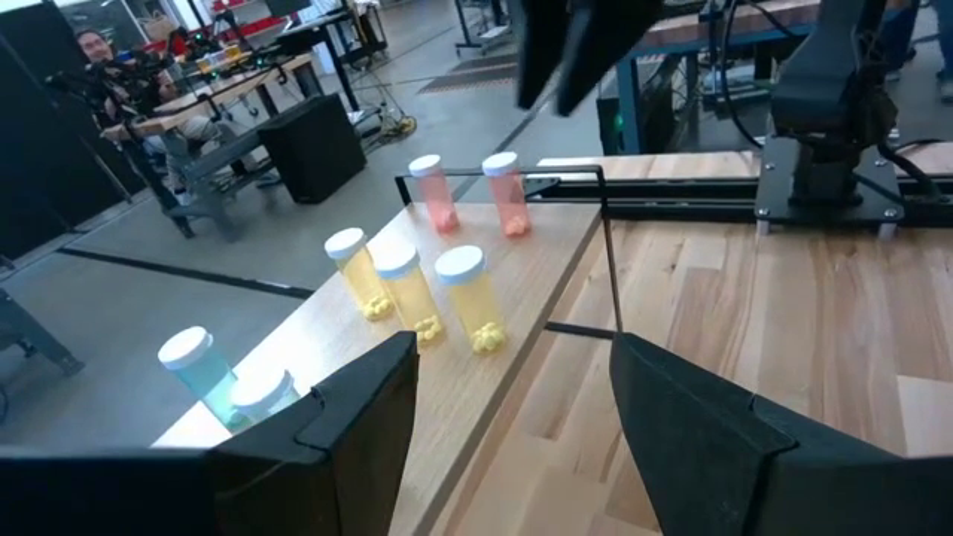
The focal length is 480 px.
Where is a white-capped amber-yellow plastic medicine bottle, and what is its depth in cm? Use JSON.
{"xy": [462, 262], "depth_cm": 25.3}
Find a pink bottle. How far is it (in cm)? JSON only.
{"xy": [501, 168], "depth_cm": 34.7}
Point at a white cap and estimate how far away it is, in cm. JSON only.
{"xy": [183, 349], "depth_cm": 25.8}
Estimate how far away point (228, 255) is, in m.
2.912
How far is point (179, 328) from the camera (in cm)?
238.4
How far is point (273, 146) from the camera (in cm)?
306.4
